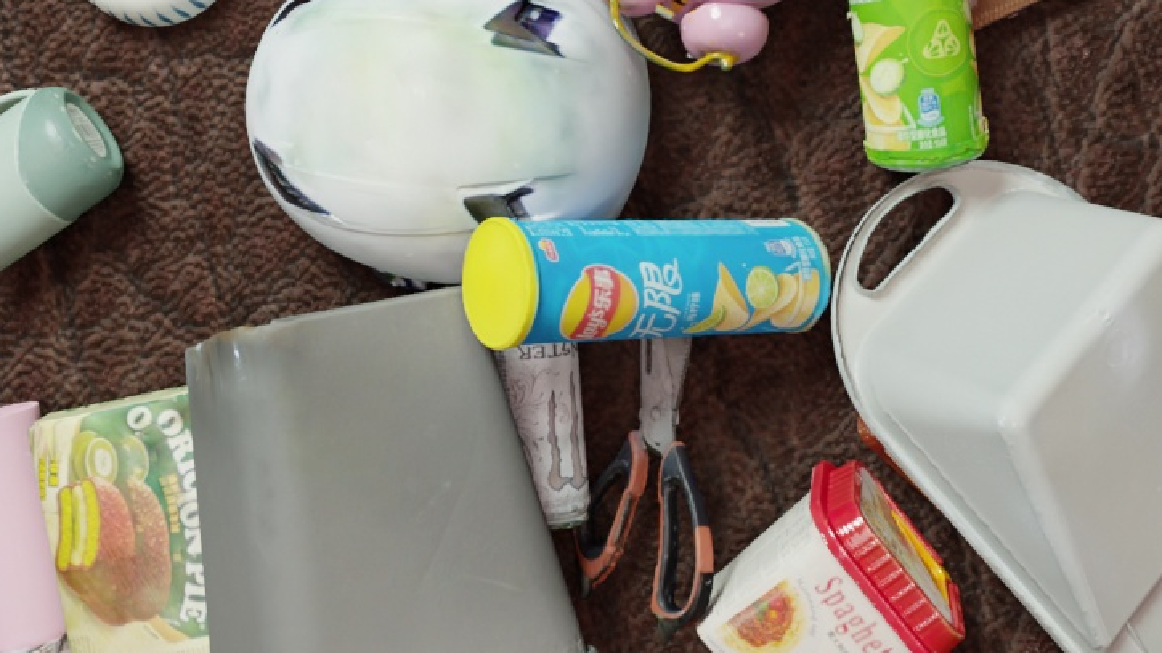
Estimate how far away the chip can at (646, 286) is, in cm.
84.0
